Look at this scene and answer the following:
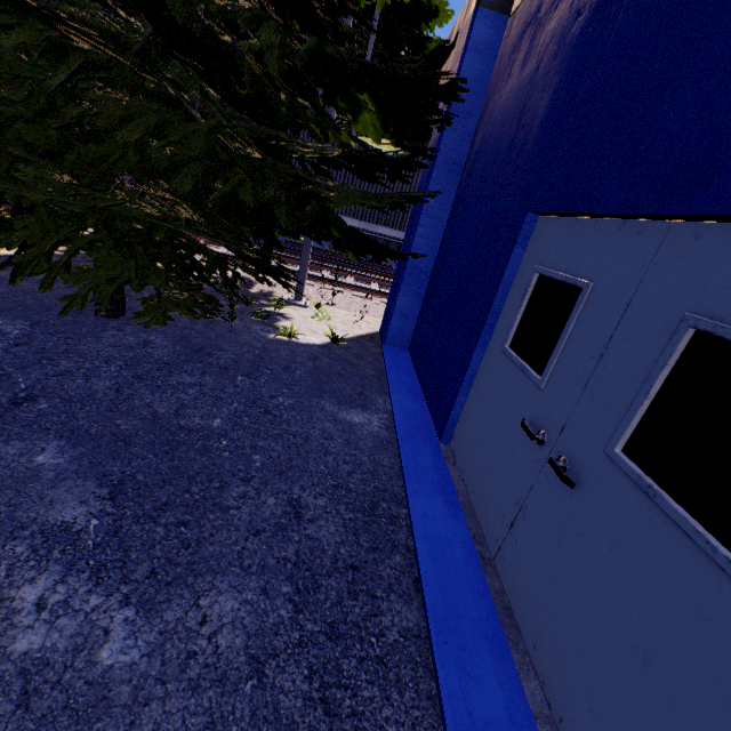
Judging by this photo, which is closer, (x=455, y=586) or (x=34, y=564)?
(x=34, y=564)

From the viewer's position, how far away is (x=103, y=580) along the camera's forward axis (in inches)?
81.3

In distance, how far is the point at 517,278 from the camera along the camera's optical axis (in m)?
3.38

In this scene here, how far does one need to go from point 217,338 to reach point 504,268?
13.3ft

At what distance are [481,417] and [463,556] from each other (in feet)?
4.14

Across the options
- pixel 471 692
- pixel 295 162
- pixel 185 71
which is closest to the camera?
pixel 471 692

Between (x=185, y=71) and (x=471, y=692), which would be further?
(x=185, y=71)

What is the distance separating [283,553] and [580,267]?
9.24 feet

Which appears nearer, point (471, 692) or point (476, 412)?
point (471, 692)

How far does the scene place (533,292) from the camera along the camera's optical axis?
309 cm

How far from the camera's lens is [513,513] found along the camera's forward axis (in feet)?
8.76

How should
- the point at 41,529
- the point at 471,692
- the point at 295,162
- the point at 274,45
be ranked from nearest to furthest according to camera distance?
the point at 471,692
the point at 41,529
the point at 274,45
the point at 295,162

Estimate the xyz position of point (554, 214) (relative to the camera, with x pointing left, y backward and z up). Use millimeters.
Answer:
(-1496, -2893, 1198)

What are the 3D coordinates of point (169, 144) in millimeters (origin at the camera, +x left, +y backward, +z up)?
(1365, -2547, 1540)

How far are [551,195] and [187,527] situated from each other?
12.0 feet

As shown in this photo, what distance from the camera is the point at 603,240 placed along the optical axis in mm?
2340

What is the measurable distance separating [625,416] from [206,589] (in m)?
2.52

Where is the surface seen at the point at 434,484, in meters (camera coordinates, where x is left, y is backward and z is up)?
(-0.66, -3.47, -1.13)

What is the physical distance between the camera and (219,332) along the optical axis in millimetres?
5648

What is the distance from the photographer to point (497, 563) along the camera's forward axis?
2.73 metres

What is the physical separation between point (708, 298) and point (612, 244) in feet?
2.61

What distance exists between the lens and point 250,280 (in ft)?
28.6

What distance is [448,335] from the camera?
4.70 metres
